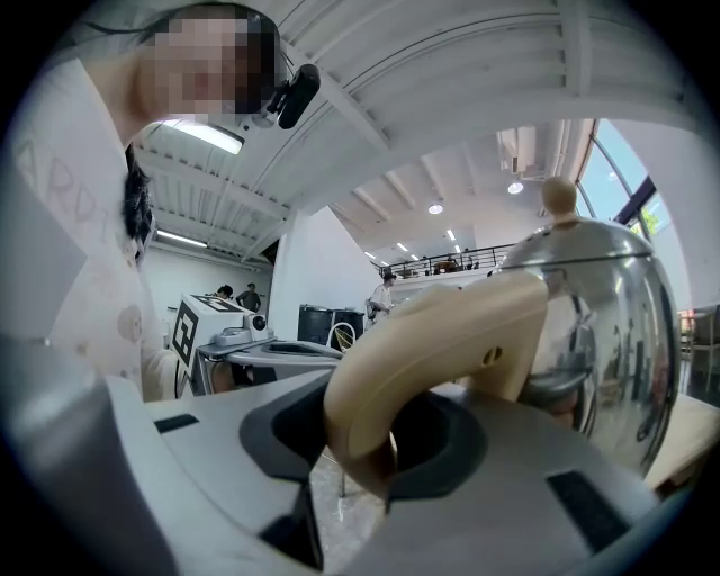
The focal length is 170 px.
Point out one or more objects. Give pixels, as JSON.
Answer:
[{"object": "handle", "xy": [439, 349]}]

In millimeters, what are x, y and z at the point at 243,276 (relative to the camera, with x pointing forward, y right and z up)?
(4548, -3571, 324)

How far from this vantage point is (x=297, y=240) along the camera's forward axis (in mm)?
2342

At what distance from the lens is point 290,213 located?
8.283 feet

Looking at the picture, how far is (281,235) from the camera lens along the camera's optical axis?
3030 mm

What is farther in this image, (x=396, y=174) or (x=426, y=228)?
(x=426, y=228)

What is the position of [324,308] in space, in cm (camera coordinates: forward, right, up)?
(269.4, -59.5, -35.6)

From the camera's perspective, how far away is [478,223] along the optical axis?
5.71 meters

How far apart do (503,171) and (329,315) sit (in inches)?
267.10

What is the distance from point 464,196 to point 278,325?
7852mm

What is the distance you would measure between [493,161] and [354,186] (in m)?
5.30

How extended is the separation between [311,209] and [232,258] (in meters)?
3.68

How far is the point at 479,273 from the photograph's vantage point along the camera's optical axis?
5186 millimetres

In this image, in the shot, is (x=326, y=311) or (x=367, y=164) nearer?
(x=367, y=164)

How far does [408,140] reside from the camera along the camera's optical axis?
1.28 meters

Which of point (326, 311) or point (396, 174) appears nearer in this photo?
point (326, 311)

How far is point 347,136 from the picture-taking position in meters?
1.43

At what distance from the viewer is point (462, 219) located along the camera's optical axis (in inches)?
239.74
